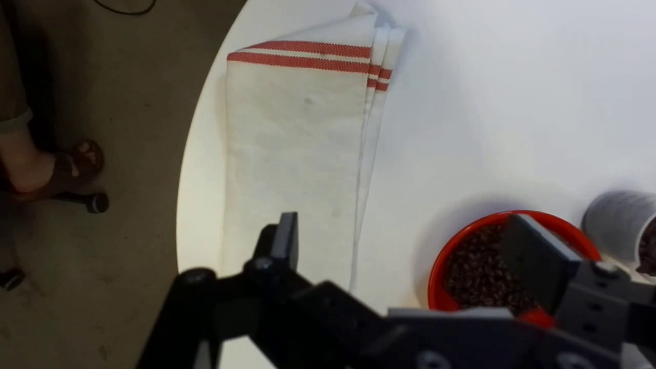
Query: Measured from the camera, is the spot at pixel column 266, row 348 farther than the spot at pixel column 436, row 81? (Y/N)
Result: N
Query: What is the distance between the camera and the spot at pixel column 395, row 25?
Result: ~37.0 centimetres
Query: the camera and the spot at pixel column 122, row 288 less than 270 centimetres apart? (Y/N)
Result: Y
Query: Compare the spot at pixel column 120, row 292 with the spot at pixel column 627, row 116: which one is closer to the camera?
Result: The spot at pixel column 627, row 116
